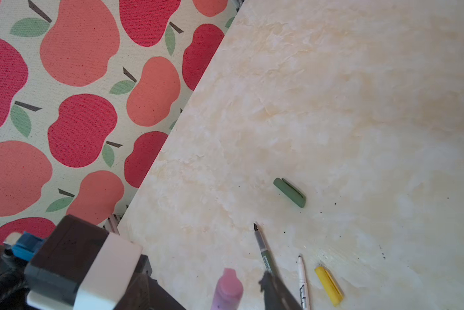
Suppose a caption reads 'the yellow cap located at column 327, row 280 appears on the right side of the lilac-pink pen cap located at column 229, row 288'. Is the caption in error? no
If the image were mistakenly rotated a full 360 degrees, which side of centre would the yellow cap located at column 327, row 280 land on, left or right? right
